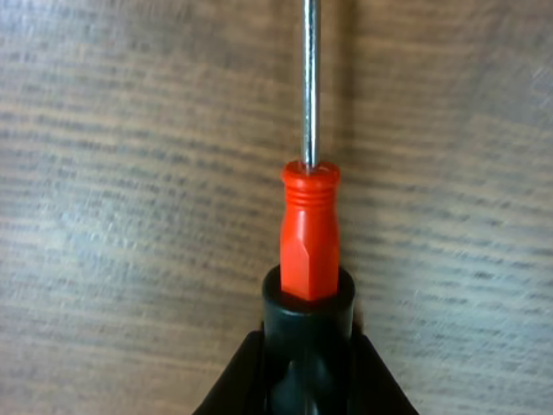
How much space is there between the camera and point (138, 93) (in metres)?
0.076

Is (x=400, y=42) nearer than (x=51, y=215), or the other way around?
(x=400, y=42)

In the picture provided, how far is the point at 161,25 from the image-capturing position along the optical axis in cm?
7.0

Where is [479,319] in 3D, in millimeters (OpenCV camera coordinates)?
(48, 26, 90)

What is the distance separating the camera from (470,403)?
0.103m

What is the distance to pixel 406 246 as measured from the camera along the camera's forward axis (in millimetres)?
84

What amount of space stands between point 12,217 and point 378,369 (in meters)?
0.083

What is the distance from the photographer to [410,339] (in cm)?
9.5

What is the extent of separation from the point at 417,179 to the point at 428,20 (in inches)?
1.13

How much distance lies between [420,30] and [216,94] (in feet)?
0.122

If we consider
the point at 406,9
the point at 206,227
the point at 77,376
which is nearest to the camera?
the point at 406,9

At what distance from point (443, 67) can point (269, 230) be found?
1.81 inches

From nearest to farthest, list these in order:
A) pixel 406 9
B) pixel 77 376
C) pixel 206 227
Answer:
1. pixel 406 9
2. pixel 206 227
3. pixel 77 376

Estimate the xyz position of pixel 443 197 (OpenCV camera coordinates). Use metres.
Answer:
(0.034, -0.002, 0.078)

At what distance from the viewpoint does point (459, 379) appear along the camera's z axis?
99 mm

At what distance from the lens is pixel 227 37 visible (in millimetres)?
70

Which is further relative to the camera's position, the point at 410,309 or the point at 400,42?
the point at 410,309

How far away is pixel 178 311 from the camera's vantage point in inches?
3.88

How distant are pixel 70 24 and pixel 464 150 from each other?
0.074 metres

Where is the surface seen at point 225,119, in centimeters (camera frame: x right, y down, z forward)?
(-0.9, -1.7, 7.6)

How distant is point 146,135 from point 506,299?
0.085m

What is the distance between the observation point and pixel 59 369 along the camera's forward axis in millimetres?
113

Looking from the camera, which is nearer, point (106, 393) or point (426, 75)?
point (426, 75)
